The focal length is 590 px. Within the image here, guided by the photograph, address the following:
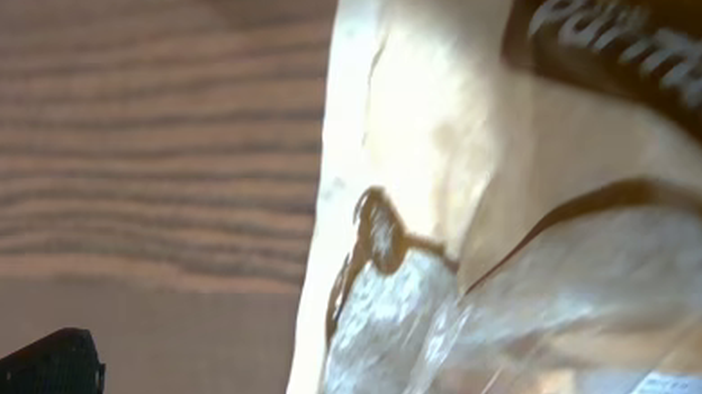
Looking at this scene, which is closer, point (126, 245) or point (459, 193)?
point (459, 193)

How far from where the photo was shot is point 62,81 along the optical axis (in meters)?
0.188

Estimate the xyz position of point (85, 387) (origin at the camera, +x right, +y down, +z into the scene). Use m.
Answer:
(-0.042, 0.030, 0.095)

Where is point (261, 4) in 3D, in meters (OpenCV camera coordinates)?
(-0.024, -0.052, 0.154)

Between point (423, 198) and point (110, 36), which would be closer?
point (423, 198)

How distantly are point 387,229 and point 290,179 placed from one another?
34 millimetres

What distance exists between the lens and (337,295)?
0.171m

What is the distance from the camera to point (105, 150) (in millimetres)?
191

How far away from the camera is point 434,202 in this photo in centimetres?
14.8

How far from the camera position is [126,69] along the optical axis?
177 mm

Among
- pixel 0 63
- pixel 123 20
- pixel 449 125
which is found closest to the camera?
pixel 449 125

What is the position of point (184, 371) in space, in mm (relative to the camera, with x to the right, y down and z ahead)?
(-59, 62, 215)

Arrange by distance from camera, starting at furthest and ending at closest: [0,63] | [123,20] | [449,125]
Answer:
[0,63] → [123,20] → [449,125]

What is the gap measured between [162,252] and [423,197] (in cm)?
9.6

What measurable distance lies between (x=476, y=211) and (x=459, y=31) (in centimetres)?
4.4

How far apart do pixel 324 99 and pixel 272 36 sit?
2.2 centimetres

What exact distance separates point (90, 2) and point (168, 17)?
0.090 feet

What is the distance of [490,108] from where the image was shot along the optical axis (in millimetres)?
137

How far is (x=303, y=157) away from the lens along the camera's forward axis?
0.546ft

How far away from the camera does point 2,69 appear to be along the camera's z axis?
0.195 meters

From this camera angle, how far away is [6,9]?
18.5cm

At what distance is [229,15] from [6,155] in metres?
0.107

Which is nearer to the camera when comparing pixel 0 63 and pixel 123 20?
pixel 123 20
